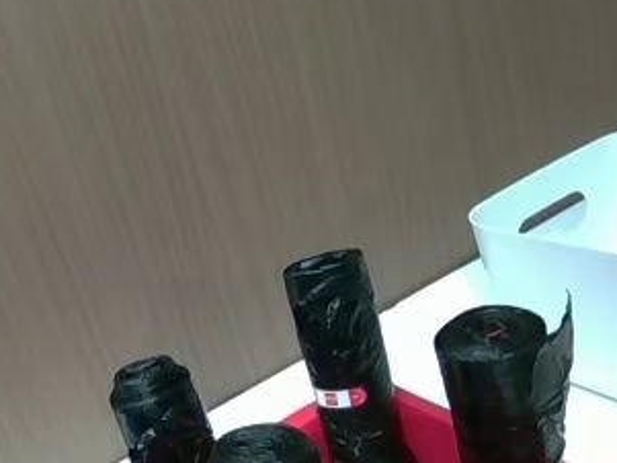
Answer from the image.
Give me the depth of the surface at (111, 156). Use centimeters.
about 56.5 cm
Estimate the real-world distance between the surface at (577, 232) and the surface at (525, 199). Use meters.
about 0.065 m
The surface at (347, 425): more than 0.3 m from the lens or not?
yes
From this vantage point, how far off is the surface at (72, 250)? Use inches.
about 22.1 in
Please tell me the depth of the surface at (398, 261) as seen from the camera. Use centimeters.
about 74.3 cm
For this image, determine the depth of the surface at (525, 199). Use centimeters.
about 63.1 cm
